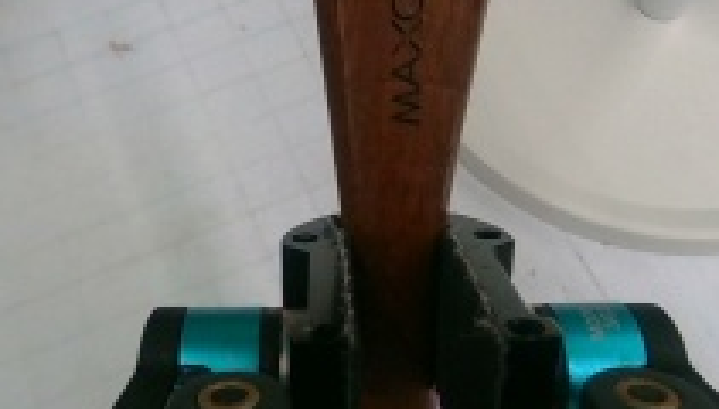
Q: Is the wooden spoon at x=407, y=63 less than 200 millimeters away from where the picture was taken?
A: yep
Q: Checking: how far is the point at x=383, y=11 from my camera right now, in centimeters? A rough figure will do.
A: roughly 8 centimeters
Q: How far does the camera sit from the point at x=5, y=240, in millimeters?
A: roughly 275 millimeters
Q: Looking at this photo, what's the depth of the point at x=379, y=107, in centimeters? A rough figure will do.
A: roughly 9 centimeters
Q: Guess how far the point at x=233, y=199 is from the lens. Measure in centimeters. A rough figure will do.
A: roughly 28 centimeters
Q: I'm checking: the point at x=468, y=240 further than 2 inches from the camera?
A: yep
